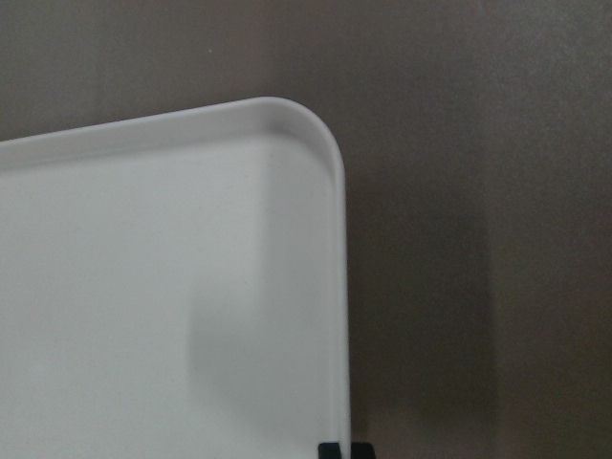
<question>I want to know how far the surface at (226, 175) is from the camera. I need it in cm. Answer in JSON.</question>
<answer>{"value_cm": 20.9}</answer>
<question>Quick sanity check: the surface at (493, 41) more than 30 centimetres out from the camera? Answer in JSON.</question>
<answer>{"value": false}</answer>
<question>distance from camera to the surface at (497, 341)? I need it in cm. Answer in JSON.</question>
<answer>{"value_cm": 16.3}</answer>
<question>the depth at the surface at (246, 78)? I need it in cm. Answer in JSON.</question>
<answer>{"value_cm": 22.1}</answer>
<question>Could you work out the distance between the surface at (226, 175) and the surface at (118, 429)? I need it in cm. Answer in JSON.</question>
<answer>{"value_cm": 12.9}</answer>
